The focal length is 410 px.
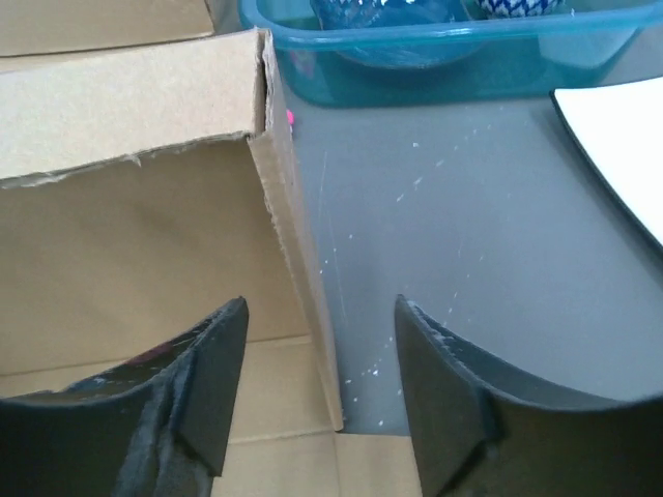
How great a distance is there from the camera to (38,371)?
0.258 meters

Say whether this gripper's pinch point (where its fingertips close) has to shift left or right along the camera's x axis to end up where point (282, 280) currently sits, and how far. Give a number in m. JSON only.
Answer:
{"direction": "left", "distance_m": 0.022}

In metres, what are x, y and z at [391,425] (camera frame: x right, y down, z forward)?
(0.033, 0.097, 0.226)

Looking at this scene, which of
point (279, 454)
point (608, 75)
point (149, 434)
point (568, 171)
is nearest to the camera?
point (149, 434)

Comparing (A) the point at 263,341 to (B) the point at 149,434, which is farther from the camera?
(A) the point at 263,341

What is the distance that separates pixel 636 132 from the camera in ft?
1.026

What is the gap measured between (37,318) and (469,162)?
12.37 inches

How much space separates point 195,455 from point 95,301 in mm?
158

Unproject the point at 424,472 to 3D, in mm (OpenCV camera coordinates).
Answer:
(23, 55, 100)

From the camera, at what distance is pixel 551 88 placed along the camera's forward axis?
1.163 ft

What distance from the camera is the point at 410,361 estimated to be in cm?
11.5

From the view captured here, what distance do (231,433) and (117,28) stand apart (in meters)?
0.334

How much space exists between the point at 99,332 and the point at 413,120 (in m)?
0.296

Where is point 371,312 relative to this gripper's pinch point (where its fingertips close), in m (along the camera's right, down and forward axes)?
(0.030, 0.019, 0.116)

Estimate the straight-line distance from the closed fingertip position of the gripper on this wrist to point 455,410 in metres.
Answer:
0.078

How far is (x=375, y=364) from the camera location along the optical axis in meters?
0.246

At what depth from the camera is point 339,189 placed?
32.5cm

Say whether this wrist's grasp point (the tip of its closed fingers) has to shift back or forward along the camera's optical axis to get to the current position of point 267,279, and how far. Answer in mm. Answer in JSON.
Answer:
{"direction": "forward", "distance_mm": 61}

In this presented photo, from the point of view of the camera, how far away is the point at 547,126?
34.6cm

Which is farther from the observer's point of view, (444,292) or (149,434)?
(444,292)

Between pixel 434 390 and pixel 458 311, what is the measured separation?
0.589ft

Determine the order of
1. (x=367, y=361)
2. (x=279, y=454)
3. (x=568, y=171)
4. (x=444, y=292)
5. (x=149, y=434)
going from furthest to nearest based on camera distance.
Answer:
(x=568, y=171)
(x=444, y=292)
(x=367, y=361)
(x=279, y=454)
(x=149, y=434)

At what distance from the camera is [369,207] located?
12.34 inches

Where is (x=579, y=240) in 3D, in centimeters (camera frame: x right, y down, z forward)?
(17.4, -0.8, 28.2)

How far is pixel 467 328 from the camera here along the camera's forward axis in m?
0.253

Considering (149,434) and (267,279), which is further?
(267,279)

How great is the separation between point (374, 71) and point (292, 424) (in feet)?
0.913
